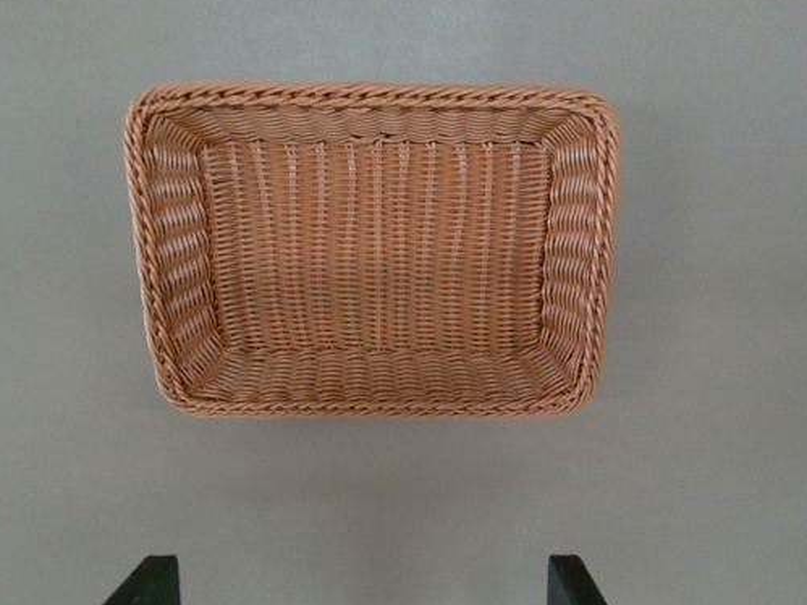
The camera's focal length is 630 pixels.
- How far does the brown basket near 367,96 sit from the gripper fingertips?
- About 13.4 in
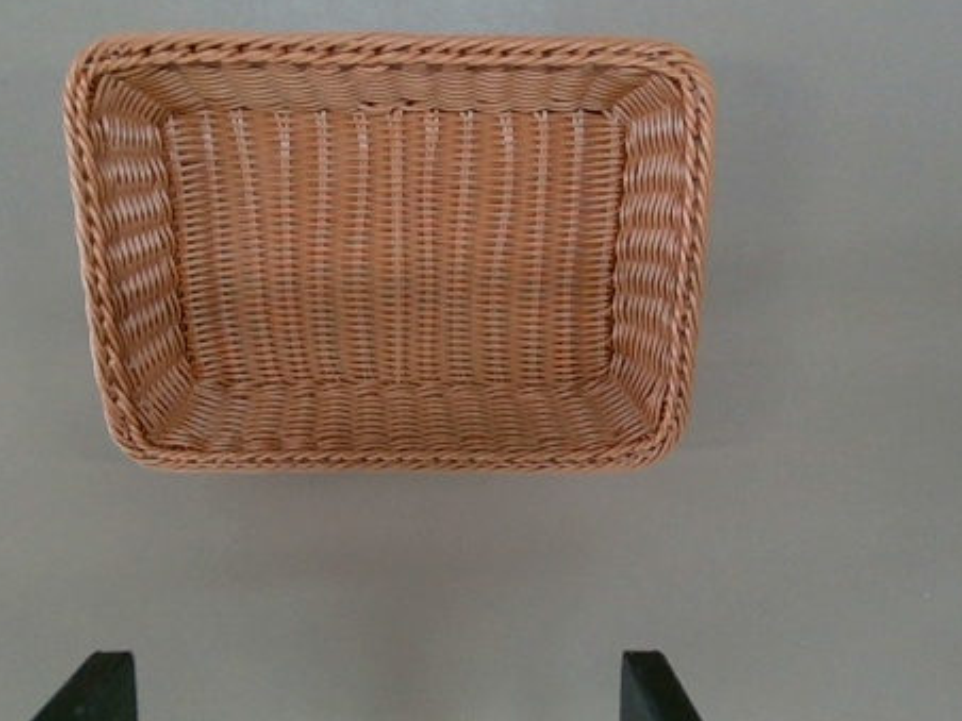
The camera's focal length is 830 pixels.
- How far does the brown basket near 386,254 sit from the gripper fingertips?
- About 14.6 in
